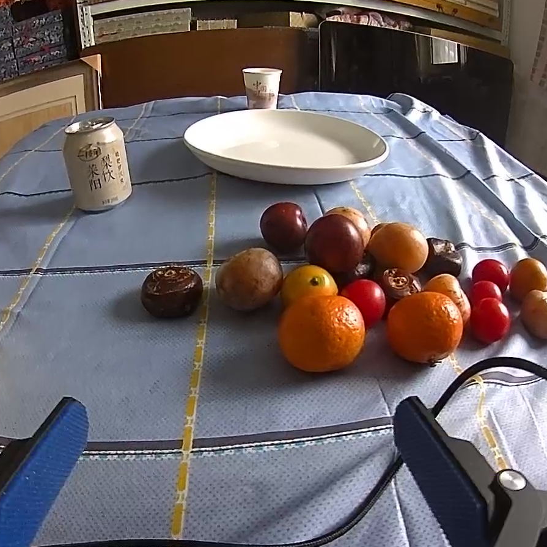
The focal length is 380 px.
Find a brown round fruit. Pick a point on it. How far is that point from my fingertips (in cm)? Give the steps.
Where the fingertips would meet: pixel (239, 395), depth ≈ 13.1 cm
Brown round fruit: pixel (250, 279), depth ≈ 23.3 cm
Ahead = object depth − fingertip depth = 23.3 − 13.1 = 10.2 cm
Right of the fingertips ≈ 0.7 cm
Down from the fingertips ≈ -4.6 cm
Distance = √(ahead² + right² + down²) = √(10.2² + 0.7² + (-4.6)²) = 11.2 cm
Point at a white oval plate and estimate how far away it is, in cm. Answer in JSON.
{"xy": [274, 146], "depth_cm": 48.8}
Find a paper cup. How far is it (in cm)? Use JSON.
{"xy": [260, 80], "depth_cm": 60.5}
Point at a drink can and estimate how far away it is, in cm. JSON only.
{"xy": [93, 152], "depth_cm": 32.7}
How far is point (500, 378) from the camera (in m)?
0.181
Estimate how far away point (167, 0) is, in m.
1.103
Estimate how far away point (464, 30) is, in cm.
117.5
